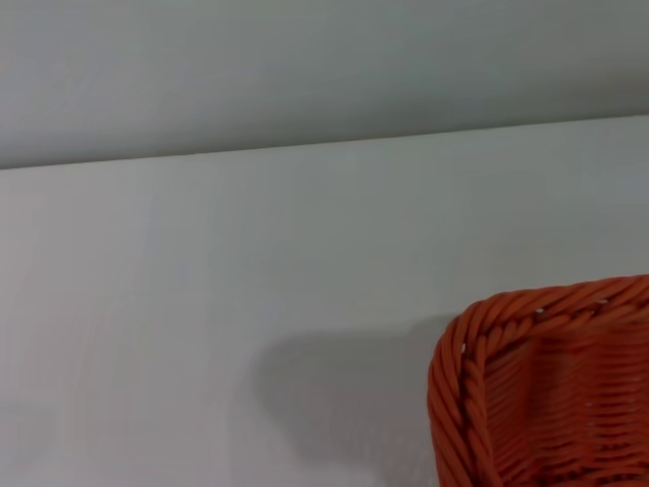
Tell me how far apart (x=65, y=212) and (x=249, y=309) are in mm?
114

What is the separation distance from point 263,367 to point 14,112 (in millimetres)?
213

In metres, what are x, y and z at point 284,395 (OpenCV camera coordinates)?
(-0.014, 0.062, 0.257)

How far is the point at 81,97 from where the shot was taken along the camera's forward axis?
0.347 metres

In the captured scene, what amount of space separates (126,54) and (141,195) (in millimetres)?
73

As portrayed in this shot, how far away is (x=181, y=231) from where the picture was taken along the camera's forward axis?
310 millimetres

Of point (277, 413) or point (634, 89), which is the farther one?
point (634, 89)

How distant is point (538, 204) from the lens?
0.992ft

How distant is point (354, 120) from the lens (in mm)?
380

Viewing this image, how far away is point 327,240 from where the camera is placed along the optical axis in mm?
297

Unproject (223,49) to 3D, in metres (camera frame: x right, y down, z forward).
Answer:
(-0.049, -0.102, 0.322)

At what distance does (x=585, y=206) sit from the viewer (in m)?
0.301

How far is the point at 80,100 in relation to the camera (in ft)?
1.143

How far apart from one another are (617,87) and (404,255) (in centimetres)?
20.1

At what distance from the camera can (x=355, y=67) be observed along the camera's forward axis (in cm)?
34.2

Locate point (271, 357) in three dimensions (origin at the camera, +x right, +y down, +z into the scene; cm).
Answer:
(-2.0, 4.8, 26.7)

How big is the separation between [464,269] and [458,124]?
0.142 m

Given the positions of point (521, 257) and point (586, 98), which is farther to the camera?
point (586, 98)

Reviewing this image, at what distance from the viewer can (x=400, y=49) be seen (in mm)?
334

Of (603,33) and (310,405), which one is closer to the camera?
(310,405)

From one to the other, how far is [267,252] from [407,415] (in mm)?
101
